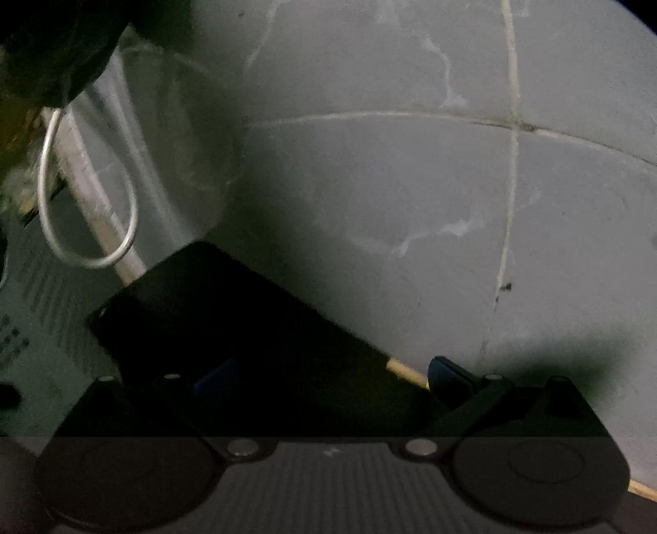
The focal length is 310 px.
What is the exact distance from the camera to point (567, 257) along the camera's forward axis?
0.228ft

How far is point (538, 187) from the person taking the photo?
66 mm

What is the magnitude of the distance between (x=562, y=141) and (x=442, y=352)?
116mm

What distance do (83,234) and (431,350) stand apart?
61.5 cm

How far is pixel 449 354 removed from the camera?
14.3 centimetres

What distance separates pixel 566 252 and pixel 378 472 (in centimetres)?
7.6

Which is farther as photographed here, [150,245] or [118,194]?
[150,245]

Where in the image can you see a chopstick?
(407, 372)

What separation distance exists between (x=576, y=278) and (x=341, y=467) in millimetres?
83

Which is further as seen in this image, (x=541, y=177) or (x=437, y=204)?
(x=437, y=204)

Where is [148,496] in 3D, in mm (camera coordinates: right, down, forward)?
(-33, 36, 37)

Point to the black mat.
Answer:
[230, 321]

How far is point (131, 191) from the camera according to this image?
0.41 meters

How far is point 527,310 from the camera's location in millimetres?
92

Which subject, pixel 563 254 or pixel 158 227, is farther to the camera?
pixel 158 227

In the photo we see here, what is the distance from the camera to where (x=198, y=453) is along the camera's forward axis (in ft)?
0.17

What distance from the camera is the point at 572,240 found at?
0.07 m

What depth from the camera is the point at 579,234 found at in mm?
63

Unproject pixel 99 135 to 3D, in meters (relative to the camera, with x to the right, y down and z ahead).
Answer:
(-0.415, -0.270, 0.357)
